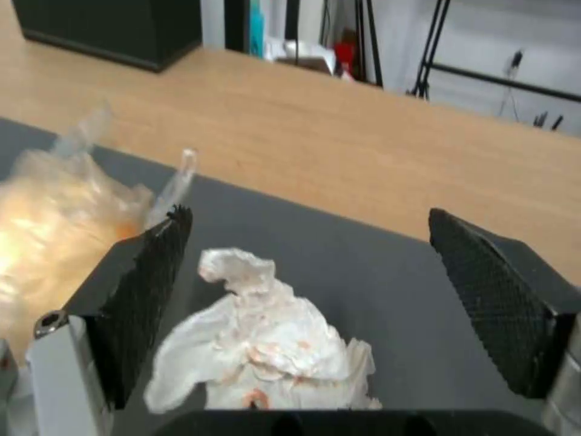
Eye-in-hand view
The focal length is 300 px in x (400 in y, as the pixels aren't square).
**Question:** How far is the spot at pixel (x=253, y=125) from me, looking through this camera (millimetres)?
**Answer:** Roughly 304mm.

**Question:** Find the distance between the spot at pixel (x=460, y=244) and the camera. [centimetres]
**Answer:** That's 10.8cm.

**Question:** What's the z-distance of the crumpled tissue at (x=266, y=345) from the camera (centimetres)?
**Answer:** Approximately 12.6cm.

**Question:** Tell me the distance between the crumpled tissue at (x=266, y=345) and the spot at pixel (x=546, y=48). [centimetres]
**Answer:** Estimated: 303.4cm.

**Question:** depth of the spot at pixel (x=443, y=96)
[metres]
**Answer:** Depth: 2.525m.

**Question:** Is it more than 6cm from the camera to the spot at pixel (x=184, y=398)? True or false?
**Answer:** true

